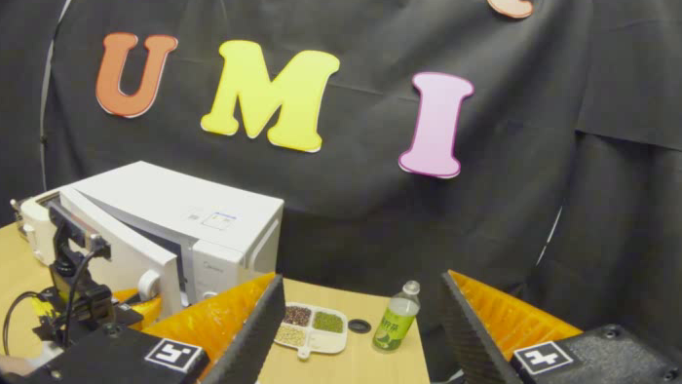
- What's the distance from my viewpoint to the spot at (335, 47)?
- 76.6 cm.
- Guess how far the spot at (402, 257) is from the lens.
- 90.7 cm.
- What distance separates the spot at (99, 163) from the camera?
- 89.7 cm.
- Does the spot at (225, 182) or the spot at (470, 18) sit farther from the camera?
- The spot at (225, 182).
- How far off is the spot at (588, 260) from whoever took this picture?
- 63.6 cm.
